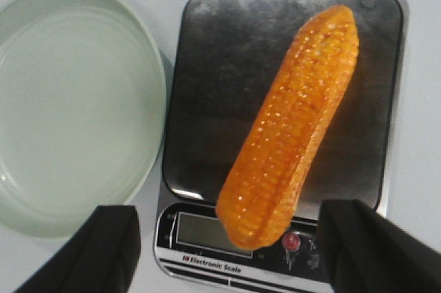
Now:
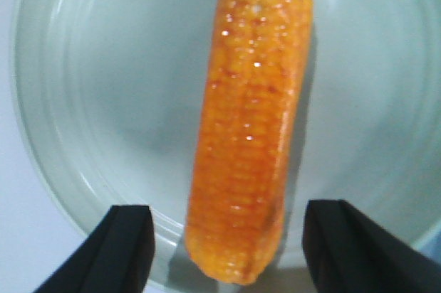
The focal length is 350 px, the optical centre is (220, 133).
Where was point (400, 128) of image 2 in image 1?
[143, 132]
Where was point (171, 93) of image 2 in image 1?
[37, 122]
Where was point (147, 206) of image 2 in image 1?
on the gripper
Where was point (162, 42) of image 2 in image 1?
[33, 94]
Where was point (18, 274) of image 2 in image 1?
out of view
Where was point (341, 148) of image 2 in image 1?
[120, 146]
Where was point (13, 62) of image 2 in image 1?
out of view
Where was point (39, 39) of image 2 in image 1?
out of view
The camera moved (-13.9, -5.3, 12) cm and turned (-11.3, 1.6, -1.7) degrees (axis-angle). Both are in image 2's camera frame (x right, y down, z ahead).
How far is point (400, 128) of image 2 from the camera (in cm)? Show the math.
In image 1: (143, 132)
Lens distortion: small
Without the rotation = (143, 132) rotated by (11.3, -1.6, 1.7) degrees = (132, 59)
Shift in x = 132 - 400 = -268 px
Pixels from centre = 132 - 220 = -88 px
Depth = (focal length * move right - pixels from centre * move ahead) / shift = (350 * (-13.9) - (-88) * 12) / (-268) = (-4865 - (-1056)) / (-268) = -3809 / (-268) = 14.2 cm
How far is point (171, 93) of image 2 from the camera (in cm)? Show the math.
In image 1: (37, 122)
Lens distortion: small
Without the rotation = (37, 122) rotated by (11.3, -1.6, 1.7) degrees = (20, 45)
Shift in x = 20 - 171 = -151 px
Pixels from centre = 20 - 220 = -200 px
Depth = (focal length * move right - pixels from centre * move ahead) / shift = (350 * (-13.9) - (-200) * 12) / (-151) = (-4865 - (-2400)) / (-151) = -2465 / (-151) = 16.3 cm
